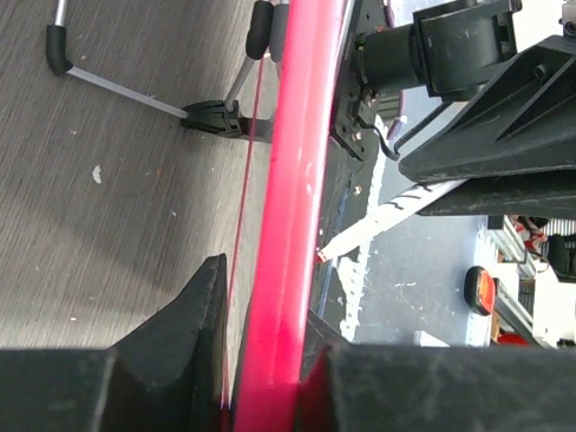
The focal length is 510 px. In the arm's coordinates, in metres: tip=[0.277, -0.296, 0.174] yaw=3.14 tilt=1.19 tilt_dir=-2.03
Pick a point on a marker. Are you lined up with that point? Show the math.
Marker: pixel (410, 202)
Going straight down, the gripper lands at: (6, 265)
Error right in the picture ≈ 0.093 m
Error up in the picture ≈ 0.026 m
Picture right, in the arm's axes = (cos(yaw), sin(yaw)) = (cos(3.14), sin(3.14)) = (-1.000, 0.002)
Picture up, in the arm's axes = (-sin(yaw), cos(yaw)) = (-0.002, -1.000)
Move = error right * picture right + error up * picture up = 0.093 * (-1.000, 0.002) + 0.026 * (-0.002, -1.000) = (-0.093, -0.026) m
Goal = tip + move = (0.277, -0.296) + (-0.093, -0.026) = (0.184, -0.322) m
Length of the move = sqrt((-0.093)^2 + (-0.026)^2) = 0.097 m
Lined up (within 0.02 m)? 0.097 >= 0.02, so no
